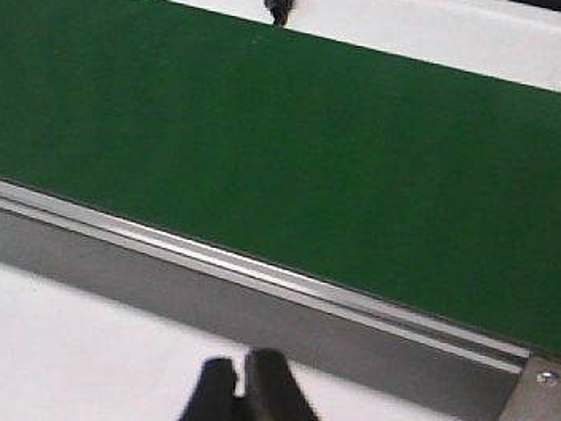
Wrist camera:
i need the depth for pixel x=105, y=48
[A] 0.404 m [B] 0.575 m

A

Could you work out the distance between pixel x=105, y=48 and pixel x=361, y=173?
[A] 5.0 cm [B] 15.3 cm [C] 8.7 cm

B

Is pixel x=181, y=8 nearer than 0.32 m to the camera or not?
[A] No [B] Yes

A

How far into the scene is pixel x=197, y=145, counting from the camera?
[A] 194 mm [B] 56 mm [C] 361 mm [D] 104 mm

C

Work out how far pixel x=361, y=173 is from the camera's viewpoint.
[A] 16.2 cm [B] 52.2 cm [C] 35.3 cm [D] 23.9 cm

C

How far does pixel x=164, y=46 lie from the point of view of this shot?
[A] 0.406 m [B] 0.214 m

A

